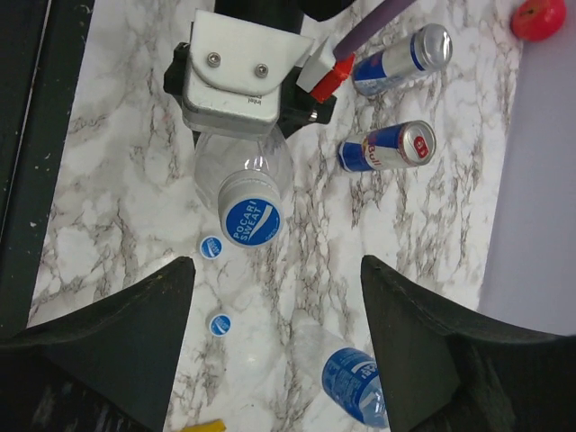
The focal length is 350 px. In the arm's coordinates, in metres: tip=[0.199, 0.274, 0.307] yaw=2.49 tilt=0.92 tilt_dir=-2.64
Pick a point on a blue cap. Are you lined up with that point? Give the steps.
Blue cap: at (252, 219)
Going straight down, the gripper lands at: (167, 222)
Offset right in the image ≈ -0.004 m
Offset up in the image ≈ 0.018 m
Image right, in the arm's axes = (cos(yaw), sin(yaw)) = (cos(2.49), sin(2.49)) = (-0.795, 0.606)
Image up, in the arm's axes = (-sin(yaw), cos(yaw)) = (-0.606, -0.795)
Move = offset right × image right + offset up × image up = -0.004 × (-0.795, 0.606) + 0.018 × (-0.606, -0.795) = (-0.008, -0.017) m
New position = tip + move = (0.199, 0.274) + (-0.008, -0.017) = (0.191, 0.257) m
Length of the move = √((-0.008)² + (-0.017)²) = 0.019 m
Lined up (within 0.02 m)? 0.019 < 0.02, so yes
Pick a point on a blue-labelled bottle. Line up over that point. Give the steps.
Blue-labelled bottle: at (349, 378)
Going straight down, the gripper lands at: (167, 222)
Offset right in the image ≈ 0.155 m
Offset up in the image ≈ -0.160 m
Image right, in the arm's axes = (cos(yaw), sin(yaw)) = (cos(2.49), sin(2.49)) = (-0.795, 0.606)
Image up, in the arm's axes = (-sin(yaw), cos(yaw)) = (-0.606, -0.795)
Move = offset right × image right + offset up × image up = 0.155 × (-0.795, 0.606) + (-0.160) × (-0.606, -0.795) = (-0.026, 0.221) m
New position = tip + move = (0.199, 0.274) + (-0.026, 0.221) = (0.173, 0.495) m
Length of the move = √((-0.026)² + 0.221²) = 0.223 m
Lined up before the move (within 0.02 m)? 0.223 ≥ 0.02, so no
